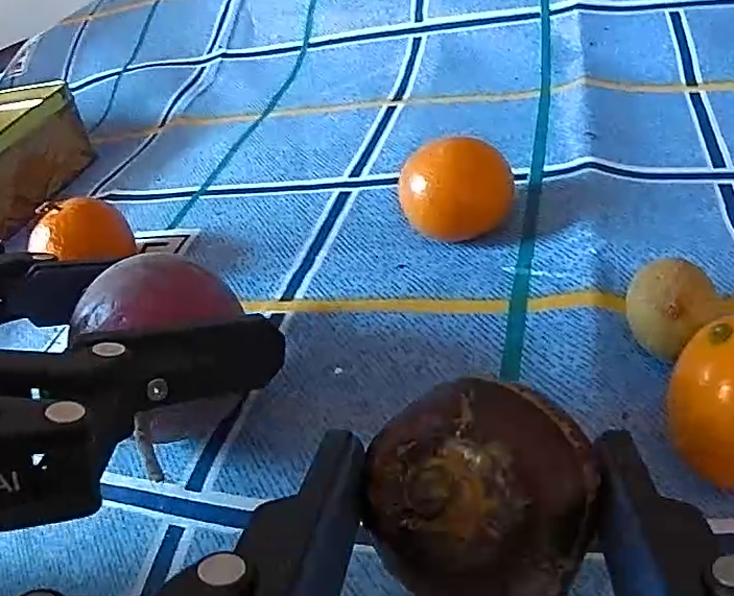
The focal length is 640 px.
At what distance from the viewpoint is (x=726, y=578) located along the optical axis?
0.214 ft

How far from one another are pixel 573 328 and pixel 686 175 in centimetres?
9.9

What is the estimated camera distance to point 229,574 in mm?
78

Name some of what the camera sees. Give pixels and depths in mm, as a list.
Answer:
- dark brown fruit (481, 498): 95 mm

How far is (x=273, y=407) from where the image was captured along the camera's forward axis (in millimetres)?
182

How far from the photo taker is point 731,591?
0.207 feet

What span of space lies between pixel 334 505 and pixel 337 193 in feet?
0.619

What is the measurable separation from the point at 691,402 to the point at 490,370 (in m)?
0.063

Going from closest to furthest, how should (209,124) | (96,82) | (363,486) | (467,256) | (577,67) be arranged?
(363,486)
(467,256)
(577,67)
(209,124)
(96,82)

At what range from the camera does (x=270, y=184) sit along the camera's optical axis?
0.290 m

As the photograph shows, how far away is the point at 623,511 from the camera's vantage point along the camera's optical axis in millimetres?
86

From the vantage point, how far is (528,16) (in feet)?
1.130

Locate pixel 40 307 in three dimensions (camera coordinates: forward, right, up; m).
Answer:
(0.172, -0.097, -0.003)

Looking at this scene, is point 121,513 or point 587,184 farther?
point 587,184

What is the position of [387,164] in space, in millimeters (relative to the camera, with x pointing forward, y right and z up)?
(278, 8, 58)

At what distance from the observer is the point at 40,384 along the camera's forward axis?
0.361ft

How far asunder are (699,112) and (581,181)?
0.283 feet

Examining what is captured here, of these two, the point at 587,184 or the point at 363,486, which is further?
the point at 587,184
